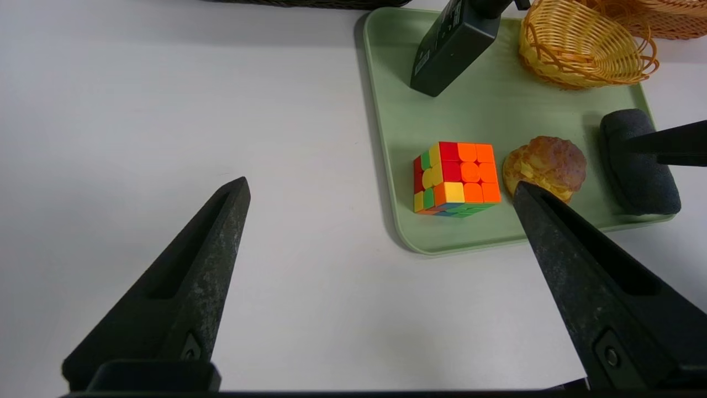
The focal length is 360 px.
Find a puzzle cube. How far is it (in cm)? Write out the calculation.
Pixel: (457, 191)
Opposite edges: (413, 179), (498, 179)
Apparent size = 498 - 413 = 85 px
Physical size: about 7.6 cm
Depth = focal length * physical size / apparent size = 360 * 7.6 / 85 = 32.2 cm
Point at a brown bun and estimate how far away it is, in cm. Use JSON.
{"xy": [545, 163], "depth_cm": 34.0}
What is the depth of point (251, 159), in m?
0.318
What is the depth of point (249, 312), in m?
0.288
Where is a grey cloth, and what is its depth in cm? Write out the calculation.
Pixel: (639, 177)
Opposite edges: (615, 112), (653, 213)
Apparent size = sqrt((653 - 615)^2 + (213 - 112)^2) = 108 px
Physical size: about 12.1 cm
Depth = focal length * physical size / apparent size = 360 * 12.1 / 108 = 40.3 cm
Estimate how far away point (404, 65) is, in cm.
38.4
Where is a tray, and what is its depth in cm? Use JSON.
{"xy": [499, 108], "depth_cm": 40.5}
